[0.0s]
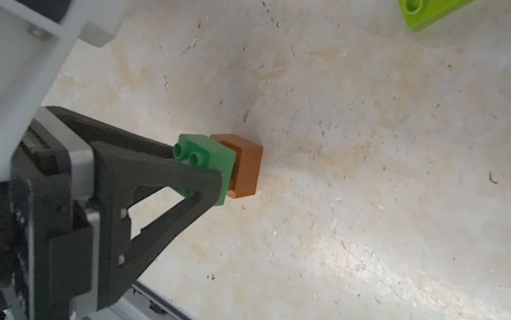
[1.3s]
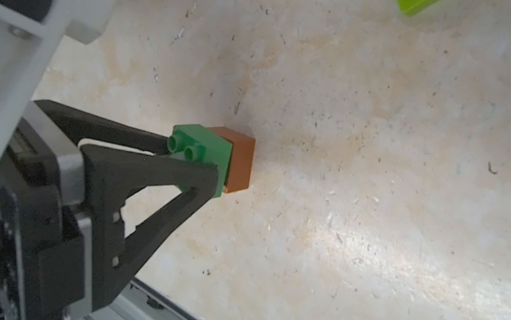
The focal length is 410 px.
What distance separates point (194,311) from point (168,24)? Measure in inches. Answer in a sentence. The real-world distance between point (194,311) and point (168,24) is approximately 7.8 inches.
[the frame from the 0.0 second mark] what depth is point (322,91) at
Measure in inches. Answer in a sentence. The camera depth at point (322,91) is 9.1 inches.
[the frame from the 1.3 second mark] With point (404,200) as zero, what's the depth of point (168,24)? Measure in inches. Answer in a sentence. From the viewpoint, point (168,24) is farther than point (404,200) by approximately 4.4 inches.
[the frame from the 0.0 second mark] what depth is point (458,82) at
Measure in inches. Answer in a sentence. Point (458,82) lies at roughly 7.1 inches from the camera.
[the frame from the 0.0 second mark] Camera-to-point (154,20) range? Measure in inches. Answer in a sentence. In camera coordinates, point (154,20) has a depth of 13.4 inches.
